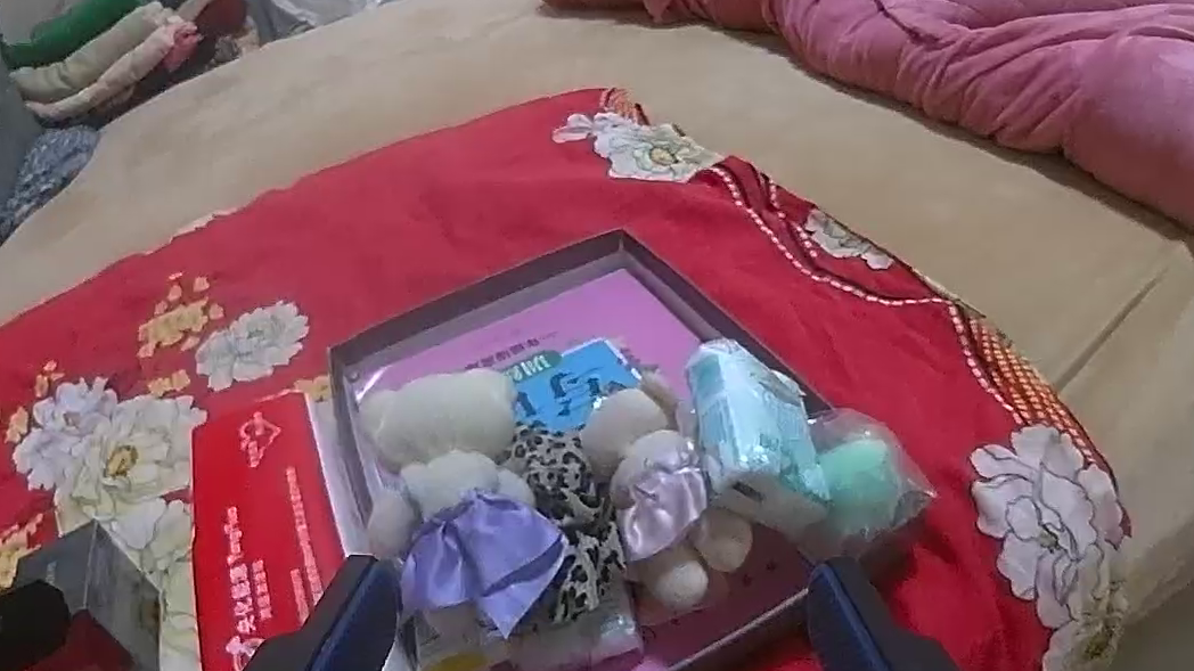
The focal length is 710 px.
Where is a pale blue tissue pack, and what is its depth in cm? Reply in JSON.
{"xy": [758, 452], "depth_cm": 24.9}
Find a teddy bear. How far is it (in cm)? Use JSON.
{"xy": [681, 539], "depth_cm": 26.3}
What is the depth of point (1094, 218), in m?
0.472
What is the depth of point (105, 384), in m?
0.521
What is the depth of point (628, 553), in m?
0.269
